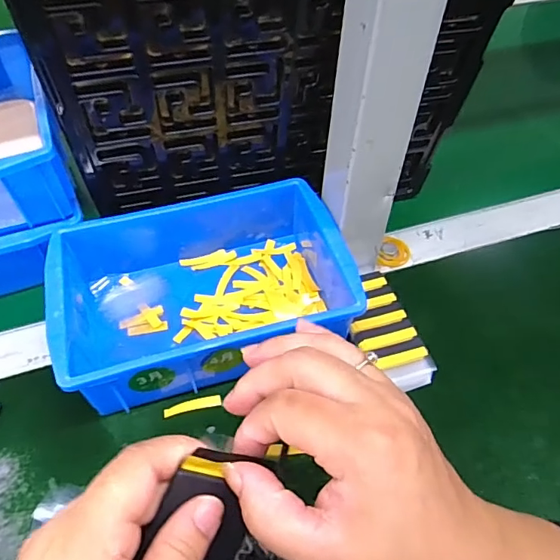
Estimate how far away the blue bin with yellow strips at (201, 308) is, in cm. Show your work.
Edge pixels: (47, 342), (357, 265)
Real span ~ 23.4 cm
Apparent span = sqrt((357 - 47)**2 + (342 - 265)**2) = 319 px
Focal length ~ 490 px
Depth = focal length * real span / apparent span = 490 * 23.4 / 319 = 35.9 cm
